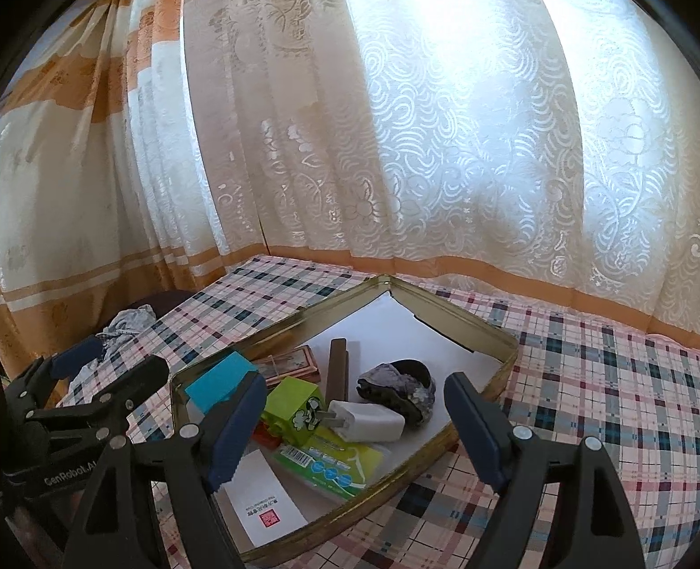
**Question:** How far does point (306, 77) lie from the point of view of this shot?
Options: 59 centimeters | 107 centimeters | 32 centimeters
**Answer:** 32 centimeters

**Question:** In this picture, how far from the camera is point (406, 258)?
Options: 41 centimeters | 84 centimeters
**Answer:** 41 centimeters

**Question:** quick q: point (384, 336) farther from cam than point (290, 249)?
Options: No | Yes
**Answer:** No

**Question:** For this image, determine the depth of point (429, 174).
Options: 13 centimeters | 34 centimeters | 8 centimeters | 21 centimeters
**Answer:** 34 centimeters

**Question:** Point (314, 342) — depth?
Options: 56 centimeters | 31 centimeters | 182 centimeters | 101 centimeters
**Answer:** 31 centimeters

